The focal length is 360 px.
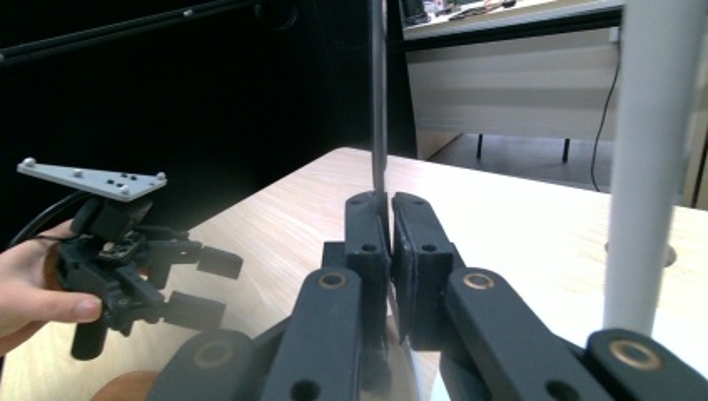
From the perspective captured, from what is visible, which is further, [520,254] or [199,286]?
[199,286]

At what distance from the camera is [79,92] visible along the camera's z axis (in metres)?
1.096

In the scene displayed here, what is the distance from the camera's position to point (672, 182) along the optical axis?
12.3 centimetres

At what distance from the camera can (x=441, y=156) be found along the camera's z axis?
2105mm

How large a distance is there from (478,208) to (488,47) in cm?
120.2

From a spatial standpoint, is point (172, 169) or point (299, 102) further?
point (299, 102)

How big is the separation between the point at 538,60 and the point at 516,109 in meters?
0.205

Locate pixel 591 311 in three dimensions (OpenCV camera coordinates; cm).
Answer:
(17.9, 8.4, 27.0)

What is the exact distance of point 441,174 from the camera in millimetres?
543

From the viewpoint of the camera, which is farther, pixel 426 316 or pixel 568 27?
pixel 568 27

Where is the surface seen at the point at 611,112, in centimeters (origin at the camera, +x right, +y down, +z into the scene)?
(87.9, -29.3, 122.1)

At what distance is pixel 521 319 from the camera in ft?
0.191

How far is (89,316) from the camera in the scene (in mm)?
244

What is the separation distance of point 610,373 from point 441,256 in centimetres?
3.4

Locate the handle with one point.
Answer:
[379, 92]

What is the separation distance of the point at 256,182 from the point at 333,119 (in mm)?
447

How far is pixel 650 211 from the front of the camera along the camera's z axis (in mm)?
127

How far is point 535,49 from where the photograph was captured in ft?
4.266
